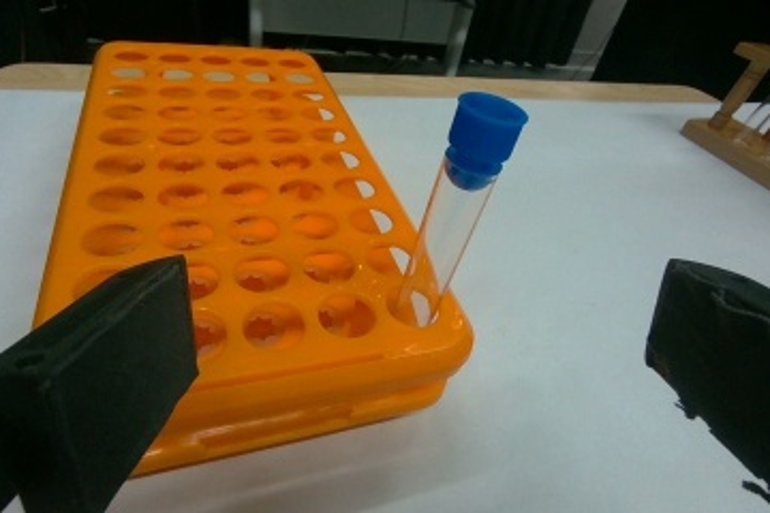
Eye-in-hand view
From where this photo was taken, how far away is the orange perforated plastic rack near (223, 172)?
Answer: About 7.6 inches
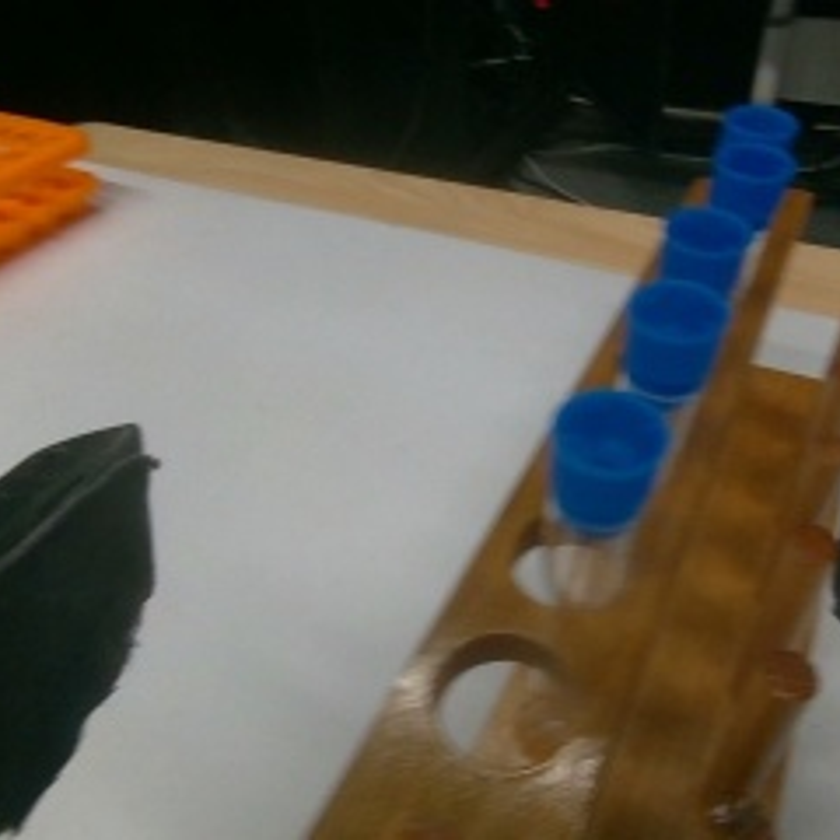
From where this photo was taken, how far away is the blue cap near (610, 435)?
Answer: About 4.3 inches
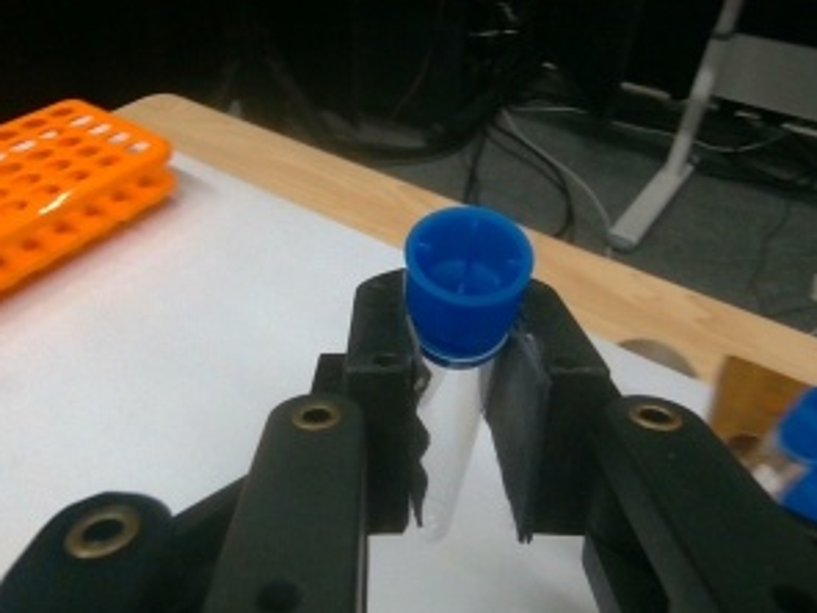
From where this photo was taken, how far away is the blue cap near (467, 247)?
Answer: About 3.4 inches
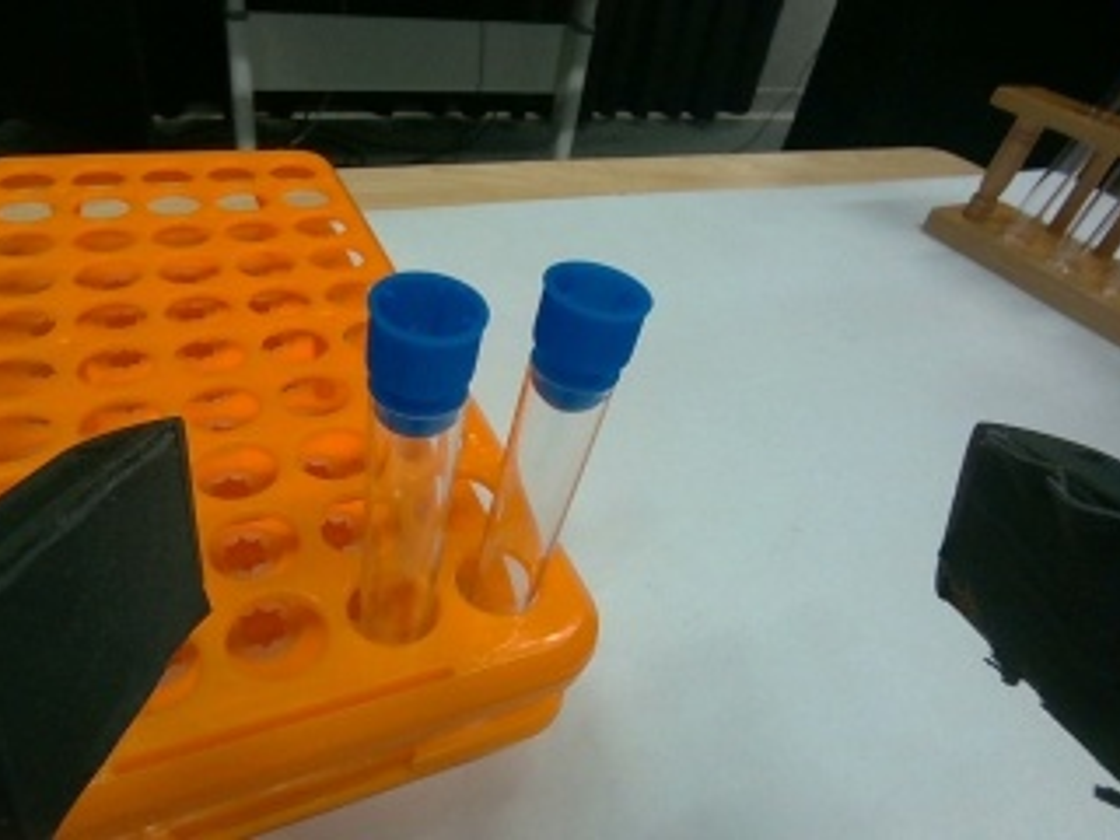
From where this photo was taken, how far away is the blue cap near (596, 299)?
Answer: About 4.4 inches
